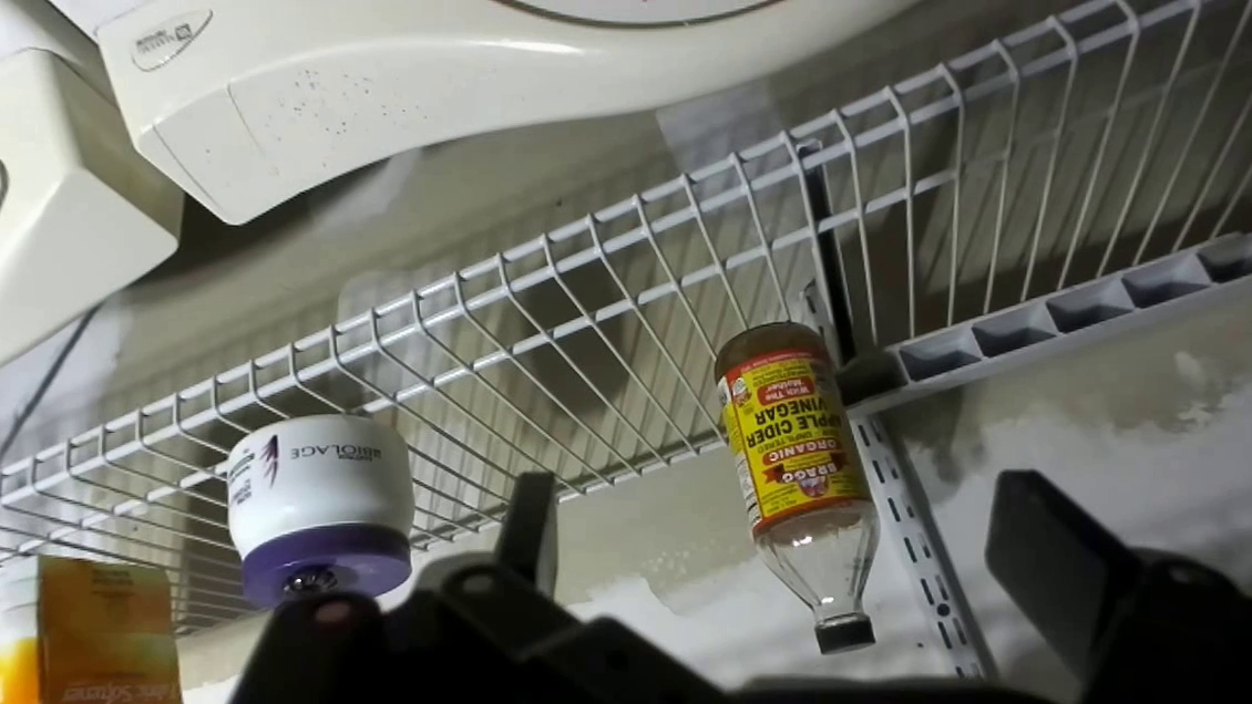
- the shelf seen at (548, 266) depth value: 40.2 centimeters
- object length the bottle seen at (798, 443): 18.7 centimeters
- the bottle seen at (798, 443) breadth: 6.6 centimeters
